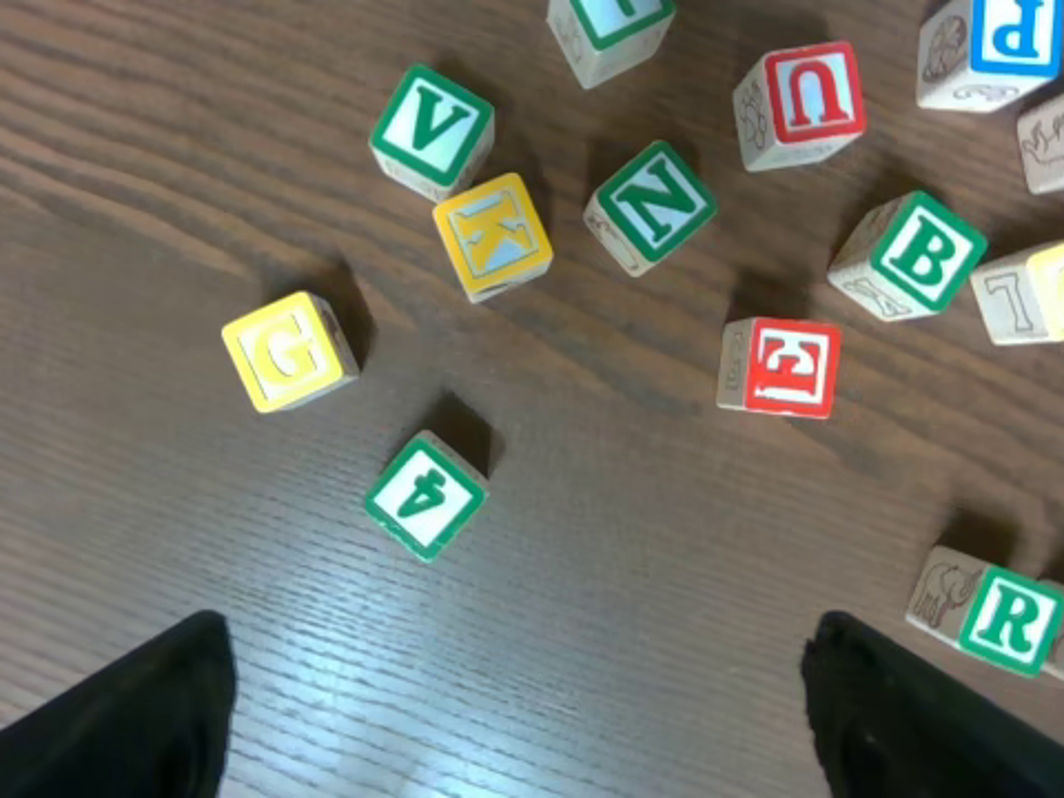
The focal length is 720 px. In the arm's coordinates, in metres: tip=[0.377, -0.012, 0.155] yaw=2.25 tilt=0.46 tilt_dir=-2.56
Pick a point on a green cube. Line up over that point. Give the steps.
Green cube: pixel (426, 497)
Spot straight below the gripper: (488, 507)
Offset right in the picture ≈ -0.020 m
Offset up in the picture ≈ 0.003 m
Picture right, in the arm's axes = (cos(yaw), sin(yaw)) = (cos(2.25), sin(2.25)) = (-0.628, 0.778)
Picture up, in the arm's axes = (-sin(yaw), cos(yaw)) = (-0.778, -0.628)
Move = offset right × picture right + offset up × picture up = -0.020 × (-0.628, 0.778) + 0.003 × (-0.778, -0.628) = (0.010, -0.017) m
Target = tip + move = (0.377, -0.012) + (0.010, -0.017) = (0.387, -0.029) m
Length of the move = √(0.010² + (-0.017)²) = 0.01972 m
Lined up before moving (within 0.02 m)? 0.01972 < 0.02, so yes
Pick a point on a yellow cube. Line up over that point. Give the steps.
Yellow cube: pixel (490, 224)
Spot straight below the gripper: (488, 507)
Offset right in the picture ≈ 0.000 m
Offset up in the picture ≈ 0.089 m
Picture right, in the arm's axes = (cos(yaw), sin(yaw)) = (cos(2.25), sin(2.25)) = (-0.628, 0.778)
Picture up, in the arm's axes = (-sin(yaw), cos(yaw)) = (-0.778, -0.628)
Move = offset right × picture right + offset up × picture up = 0.000 × (-0.628, 0.778) + 0.089 × (-0.778, -0.628) = (-0.069, -0.056) m
Target = tip + move = (0.377, -0.012) + (-0.069, -0.056) = (0.308, -0.068) m
Length of the move = √((-0.069)² + (-0.056)²) = 0.089 m
Lined up before moving (within 0.02 m)? 0.089 ≥ 0.02, so no
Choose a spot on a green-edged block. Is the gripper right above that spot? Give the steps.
Green-edged block: pixel (1018, 608)
Spot straight below the gripper: (488, 507)
Offset right in the picture ≈ 0.176 m
Offset up in the picture ≈ -0.032 m
Picture right, in the arm's axes = (cos(yaw), sin(yaw)) = (cos(2.25), sin(2.25)) = (-0.628, 0.778)
Picture up, in the arm's axes = (-sin(yaw), cos(yaw)) = (-0.778, -0.628)
Move = offset right × picture right + offset up × picture up = 0.176 × (-0.628, 0.778) + (-0.032) × (-0.778, -0.628) = (-0.086, 0.157) m
Target = tip + move = (0.377, -0.012) + (-0.086, 0.157) = (0.291, 0.145) m
Length of the move = √((-0.086)² + 0.157²) = 0.179 m
Lined up (within 0.02 m)? 0.179 ≥ 0.02, so no
